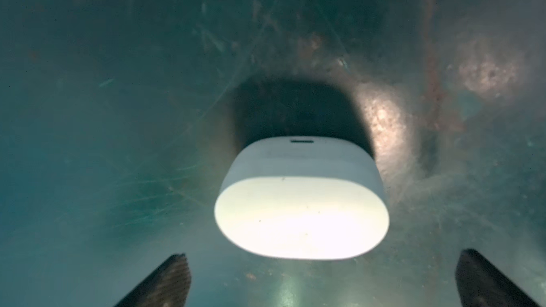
Which way should you move, and how far in each direction, so you point directly at the cream-white oval charging case near 301,212? left 0.2 inches, up 0.8 inches
At what distance from the camera does the cream-white oval charging case near 301,212 appear? 3.5 inches
